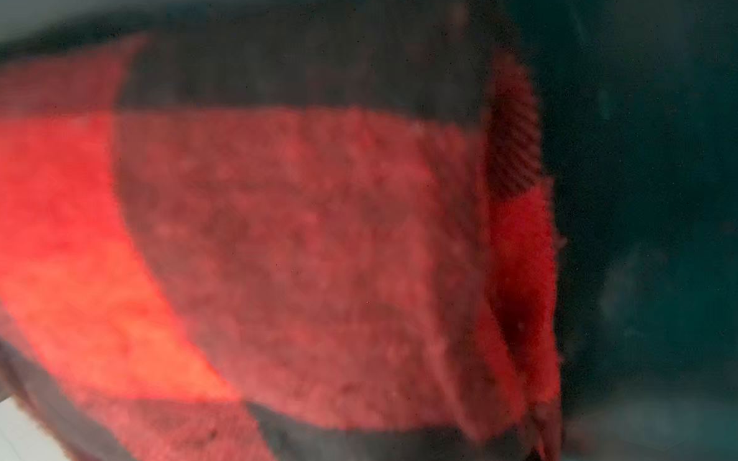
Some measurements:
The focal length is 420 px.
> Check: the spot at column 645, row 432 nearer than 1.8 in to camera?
No.
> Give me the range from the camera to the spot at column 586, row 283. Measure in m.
Around 0.058 m.
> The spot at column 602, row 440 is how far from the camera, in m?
About 0.076 m from the camera.
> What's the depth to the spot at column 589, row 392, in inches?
That's 2.8 in.
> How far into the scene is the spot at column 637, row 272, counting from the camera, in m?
Somewhere near 0.052 m.
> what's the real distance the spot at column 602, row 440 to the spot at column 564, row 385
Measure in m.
I'd say 0.015 m.
